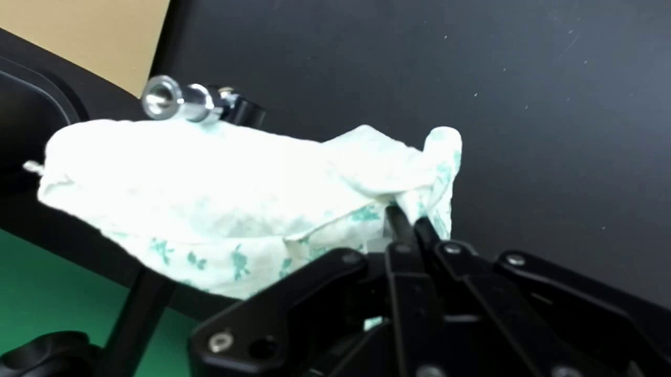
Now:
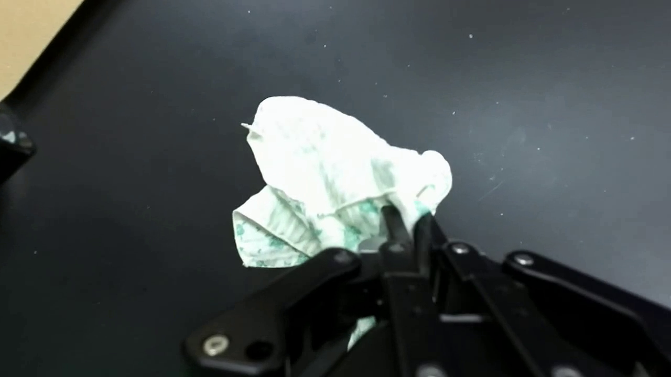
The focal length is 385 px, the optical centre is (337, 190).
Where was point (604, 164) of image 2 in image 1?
out of view
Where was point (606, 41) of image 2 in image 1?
out of view
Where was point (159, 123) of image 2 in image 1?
[265, 76]
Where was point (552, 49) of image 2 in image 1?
out of view
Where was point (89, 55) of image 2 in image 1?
[189, 36]
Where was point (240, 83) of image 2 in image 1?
[322, 18]
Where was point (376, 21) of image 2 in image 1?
out of view
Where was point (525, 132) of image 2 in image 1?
out of view
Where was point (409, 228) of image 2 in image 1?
moved
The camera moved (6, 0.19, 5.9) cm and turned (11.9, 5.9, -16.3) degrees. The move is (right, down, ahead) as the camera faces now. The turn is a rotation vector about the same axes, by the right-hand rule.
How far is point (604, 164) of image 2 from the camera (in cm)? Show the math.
Same point in image 1: out of view, so can't triangulate
Estimated depth: about 29.3 cm
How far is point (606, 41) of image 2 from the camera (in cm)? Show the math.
Same point in image 1: out of view, so can't triangulate
Estimated depth: about 29.0 cm
